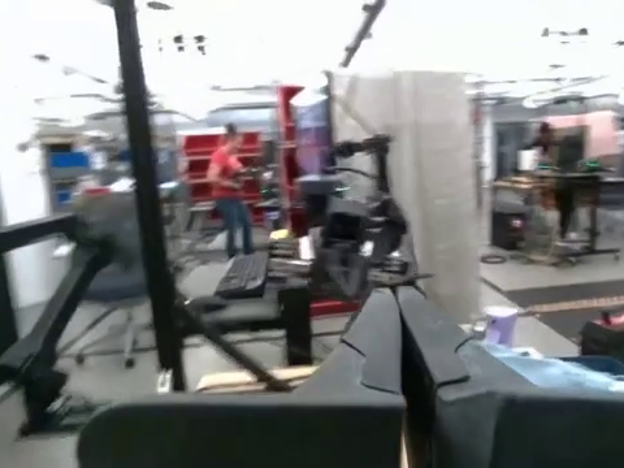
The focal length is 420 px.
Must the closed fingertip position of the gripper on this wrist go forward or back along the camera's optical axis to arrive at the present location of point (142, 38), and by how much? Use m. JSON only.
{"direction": "forward", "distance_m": 0.599}

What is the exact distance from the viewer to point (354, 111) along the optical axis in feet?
7.397

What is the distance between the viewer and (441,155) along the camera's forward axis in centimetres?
228.5

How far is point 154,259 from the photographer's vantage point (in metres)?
0.748

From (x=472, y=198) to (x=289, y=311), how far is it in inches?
62.50

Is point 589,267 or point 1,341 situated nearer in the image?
point 1,341

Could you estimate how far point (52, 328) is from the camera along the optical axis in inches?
31.27

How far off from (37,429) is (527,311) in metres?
3.177

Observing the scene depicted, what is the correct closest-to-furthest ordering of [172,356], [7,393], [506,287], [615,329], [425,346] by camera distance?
[425,346]
[172,356]
[615,329]
[7,393]
[506,287]

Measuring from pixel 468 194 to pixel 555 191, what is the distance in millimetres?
2765

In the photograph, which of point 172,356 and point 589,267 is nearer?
point 172,356

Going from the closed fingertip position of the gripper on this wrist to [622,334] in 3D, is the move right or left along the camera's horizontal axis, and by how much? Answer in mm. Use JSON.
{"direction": "right", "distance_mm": 1510}

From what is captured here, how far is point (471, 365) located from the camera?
0.063 metres

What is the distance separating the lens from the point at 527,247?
14.852ft

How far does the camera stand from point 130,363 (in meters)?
2.878

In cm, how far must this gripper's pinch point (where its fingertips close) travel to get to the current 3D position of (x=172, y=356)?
74.6

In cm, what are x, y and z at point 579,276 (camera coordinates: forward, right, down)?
(376.5, 253.9, 40.2)

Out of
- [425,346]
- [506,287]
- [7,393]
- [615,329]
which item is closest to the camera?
[425,346]

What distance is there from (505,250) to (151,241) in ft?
15.645

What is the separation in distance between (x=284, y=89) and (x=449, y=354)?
2.474m

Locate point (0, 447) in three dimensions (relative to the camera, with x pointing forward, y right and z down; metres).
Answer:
(2.121, -1.493, 1.030)

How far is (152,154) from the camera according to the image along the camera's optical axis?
72.6 cm

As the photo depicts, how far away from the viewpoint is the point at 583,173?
414.1 cm

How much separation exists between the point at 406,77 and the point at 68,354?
2.924 meters

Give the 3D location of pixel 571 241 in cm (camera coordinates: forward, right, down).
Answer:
(428.9, 280.1, 7.7)

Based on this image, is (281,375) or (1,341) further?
(1,341)

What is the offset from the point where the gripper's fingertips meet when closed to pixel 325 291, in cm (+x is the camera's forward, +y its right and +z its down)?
(42.0, -0.1, 5.4)
